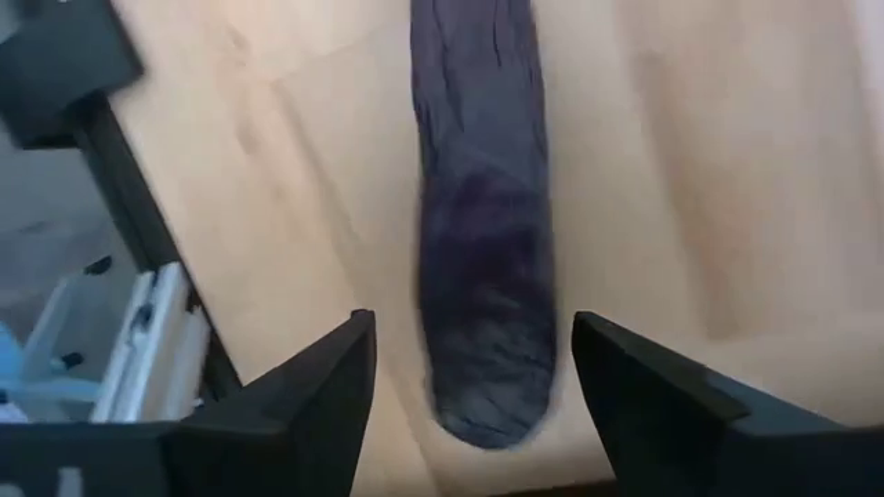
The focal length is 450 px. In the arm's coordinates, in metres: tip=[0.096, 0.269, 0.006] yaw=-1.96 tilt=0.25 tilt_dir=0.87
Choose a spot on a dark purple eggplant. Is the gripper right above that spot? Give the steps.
Dark purple eggplant: pixel (481, 235)
Where the gripper would land: (487, 309)
Error right in the picture ≈ -0.003 m
Error up in the picture ≈ 0.020 m
Picture right, in the arm's axes = (cos(yaw), sin(yaw)) = (cos(-1.96), sin(-1.96)) = (-0.379, -0.925)
Picture up, in the arm's axes = (-sin(yaw), cos(yaw)) = (0.925, -0.379)
Move = error right × picture right + error up × picture up = -0.003 × (-0.379, -0.925) + 0.020 × (0.925, -0.379) = (0.020, -0.005) m
New position = tip + move = (0.096, 0.269) + (0.020, -0.005) = (0.116, 0.264) m
Distance to move = √(0.020² + (-0.005)²) = 0.021 m
Lined up (within 0.02 m)? 0.021 ≥ 0.02, so no
